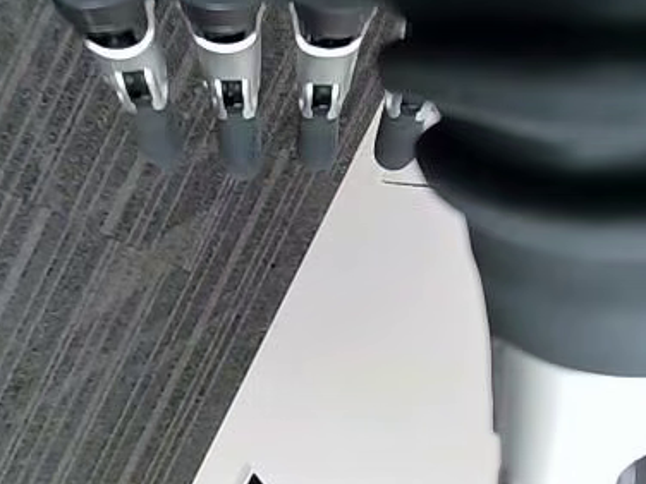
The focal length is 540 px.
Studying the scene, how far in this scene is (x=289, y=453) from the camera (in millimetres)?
619

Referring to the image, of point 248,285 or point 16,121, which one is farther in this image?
point 248,285

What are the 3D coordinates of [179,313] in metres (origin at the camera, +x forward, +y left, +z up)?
(0.684, 0.187, -0.093)

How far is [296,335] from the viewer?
0.722m

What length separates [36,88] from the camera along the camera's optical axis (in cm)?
56.7

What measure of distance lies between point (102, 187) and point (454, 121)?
61.8 centimetres

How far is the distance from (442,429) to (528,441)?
0.440m

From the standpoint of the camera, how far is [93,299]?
2.064 feet

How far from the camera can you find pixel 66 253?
607mm

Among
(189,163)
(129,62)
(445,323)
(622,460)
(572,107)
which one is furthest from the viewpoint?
(189,163)

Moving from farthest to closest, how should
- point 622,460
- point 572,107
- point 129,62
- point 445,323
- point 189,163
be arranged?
point 189,163 > point 445,323 > point 129,62 > point 622,460 > point 572,107

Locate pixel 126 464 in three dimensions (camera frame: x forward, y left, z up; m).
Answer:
(0.683, 0.260, -0.293)

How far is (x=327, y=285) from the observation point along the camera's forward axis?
0.718 m

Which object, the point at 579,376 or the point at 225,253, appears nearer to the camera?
the point at 579,376

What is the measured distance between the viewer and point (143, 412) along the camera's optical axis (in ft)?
2.238

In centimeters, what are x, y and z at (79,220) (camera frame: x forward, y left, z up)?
(60.9, 27.9, 2.4)

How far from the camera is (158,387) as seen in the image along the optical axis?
2.254 ft

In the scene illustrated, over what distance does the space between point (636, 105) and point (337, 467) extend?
0.568 metres

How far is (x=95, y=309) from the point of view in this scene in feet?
2.074

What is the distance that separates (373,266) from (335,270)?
74 millimetres

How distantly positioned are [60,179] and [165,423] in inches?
13.38

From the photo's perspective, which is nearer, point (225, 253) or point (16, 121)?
point (16, 121)

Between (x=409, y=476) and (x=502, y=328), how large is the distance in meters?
0.465
